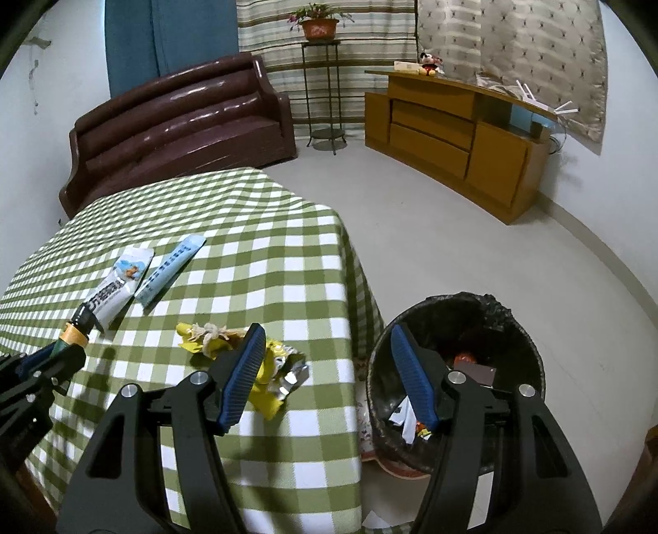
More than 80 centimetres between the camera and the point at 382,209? yep
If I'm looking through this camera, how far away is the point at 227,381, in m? Somewhere near 0.074 metres.
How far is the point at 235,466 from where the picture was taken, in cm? Its depth is about 9.0 centimetres.
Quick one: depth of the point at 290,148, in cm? It's roughly 174.9 centimetres from the lens.
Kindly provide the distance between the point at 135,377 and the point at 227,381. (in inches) Approximately 4.7 inches.
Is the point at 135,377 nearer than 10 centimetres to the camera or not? nope
